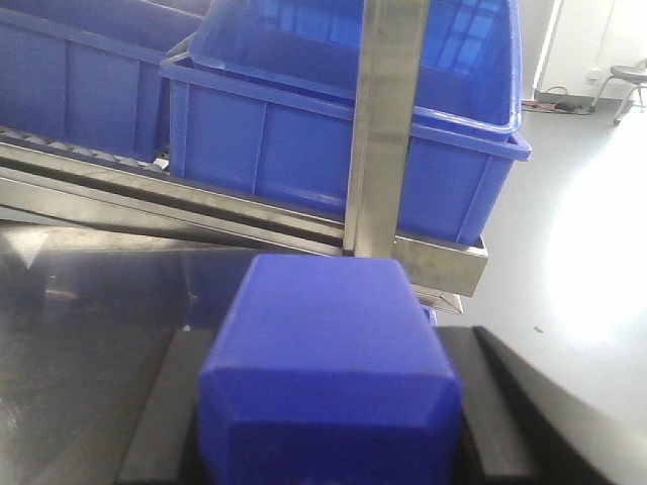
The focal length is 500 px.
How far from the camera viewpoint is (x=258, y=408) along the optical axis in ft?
0.239

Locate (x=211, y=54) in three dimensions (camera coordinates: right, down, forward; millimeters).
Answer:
(-144, -229, 671)

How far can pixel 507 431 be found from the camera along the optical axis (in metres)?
0.077

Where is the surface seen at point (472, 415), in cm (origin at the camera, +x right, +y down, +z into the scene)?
(2.4, 3.0, 8.0)

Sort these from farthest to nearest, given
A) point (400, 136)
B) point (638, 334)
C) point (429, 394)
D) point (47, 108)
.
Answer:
point (638, 334) > point (47, 108) > point (400, 136) > point (429, 394)

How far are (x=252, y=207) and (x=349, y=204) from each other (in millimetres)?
143

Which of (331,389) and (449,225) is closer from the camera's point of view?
(331,389)

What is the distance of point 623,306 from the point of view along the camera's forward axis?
189.2cm

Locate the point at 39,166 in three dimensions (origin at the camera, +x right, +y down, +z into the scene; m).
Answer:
(-0.373, -0.079, 0.674)

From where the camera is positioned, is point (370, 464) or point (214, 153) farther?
point (214, 153)

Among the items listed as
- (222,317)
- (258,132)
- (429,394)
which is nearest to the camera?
(429,394)

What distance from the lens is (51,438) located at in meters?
0.378

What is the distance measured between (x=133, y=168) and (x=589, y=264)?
6.782 ft

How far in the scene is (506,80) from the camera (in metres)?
0.701

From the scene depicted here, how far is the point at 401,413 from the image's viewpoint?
0.073m

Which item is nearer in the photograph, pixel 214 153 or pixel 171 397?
pixel 171 397

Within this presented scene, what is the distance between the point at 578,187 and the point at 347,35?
2578 mm

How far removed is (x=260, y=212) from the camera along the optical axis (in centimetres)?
67.8

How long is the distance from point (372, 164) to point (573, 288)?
172.3 cm

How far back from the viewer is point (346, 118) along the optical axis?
2.062 feet

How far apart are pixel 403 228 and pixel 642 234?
2.283m

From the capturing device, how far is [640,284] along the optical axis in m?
2.041

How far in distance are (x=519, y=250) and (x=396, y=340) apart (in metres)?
2.340
